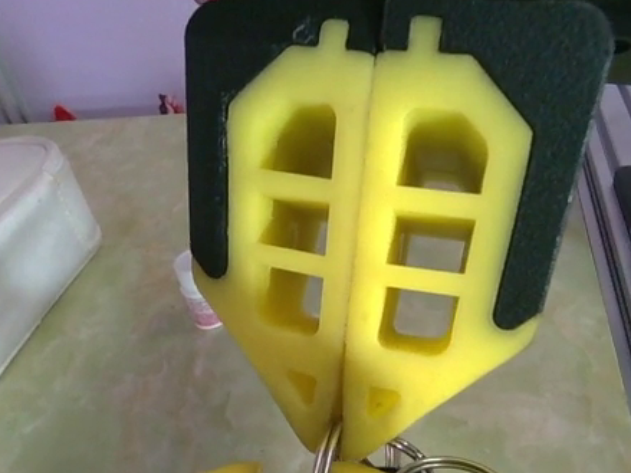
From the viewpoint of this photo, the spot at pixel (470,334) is 8 cm away.
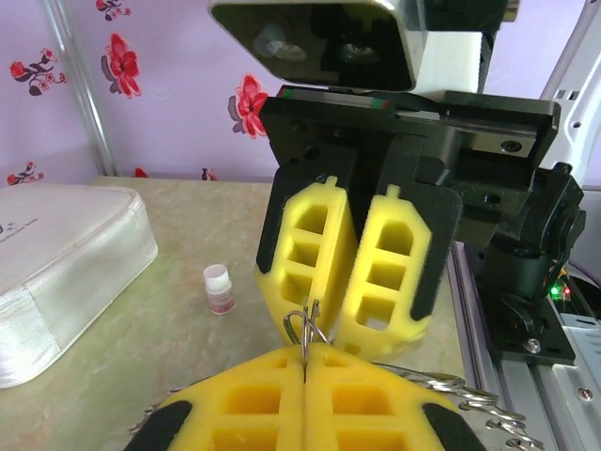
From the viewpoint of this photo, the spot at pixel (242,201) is 66 cm away.
